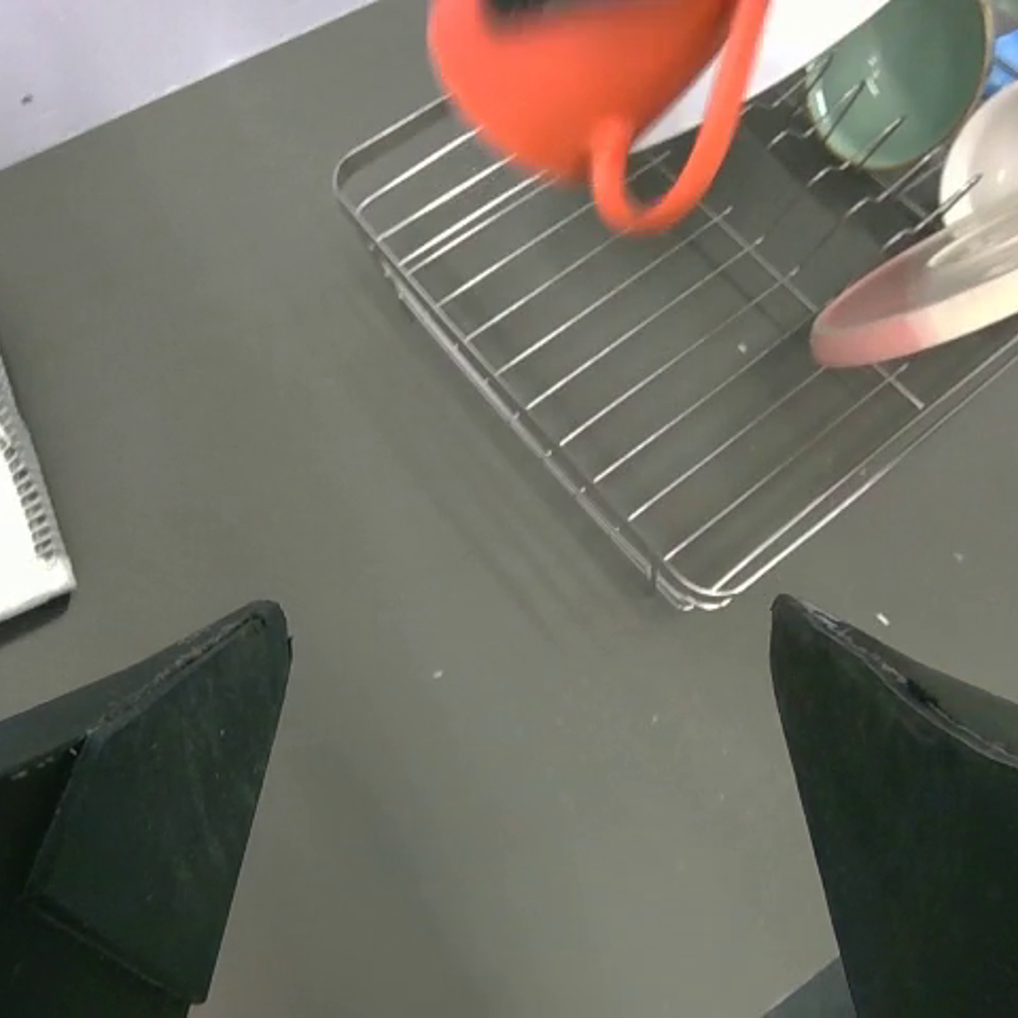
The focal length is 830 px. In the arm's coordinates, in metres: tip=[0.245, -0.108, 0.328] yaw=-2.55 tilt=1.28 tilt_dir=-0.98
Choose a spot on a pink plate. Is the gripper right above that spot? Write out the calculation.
Pink plate: pixel (987, 285)
Where the gripper would land: (541, 781)
Gap right in the picture ≈ 0.188 m
Gap up in the picture ≈ 0.179 m
Picture right, in the arm's axes = (cos(yaw), sin(yaw)) = (cos(-2.55), sin(-2.55)) = (-0.830, -0.558)
Picture up, in the arm's axes = (-sin(yaw), cos(yaw)) = (0.558, -0.830)
Move = gap right × picture right + gap up × picture up = 0.188 × (-0.830, -0.558) + 0.179 × (0.558, -0.830) = (-0.056, -0.253) m
Goal = tip + move = (0.245, -0.108) + (-0.056, -0.253) = (0.189, -0.361) m
Length of the move = √((-0.056)² + (-0.253)²) = 0.259 m
Lined up (within 0.02 m)? 0.259 ≥ 0.02, so no
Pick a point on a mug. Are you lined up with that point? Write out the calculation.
Mug: pixel (573, 75)
Where the gripper would land: (541, 781)
Gap right in the picture ≈ 0.014 m
Gap up in the picture ≈ 0.172 m
Picture right, in the arm's axes = (cos(yaw), sin(yaw)) = (cos(-2.55), sin(-2.55)) = (-0.830, -0.558)
Picture up, in the arm's axes = (-sin(yaw), cos(yaw)) = (0.558, -0.830)
Move = gap right × picture right + gap up × picture up = 0.014 × (-0.830, -0.558) + 0.172 × (0.558, -0.830) = (0.084, -0.151) m
Goal = tip + move = (0.245, -0.108) + (0.084, -0.151) = (0.329, -0.259) m
Length of the move = √(0.084² + (-0.151)²) = 0.173 m
Lined up (within 0.02 m)? 0.173 ≥ 0.02, so no
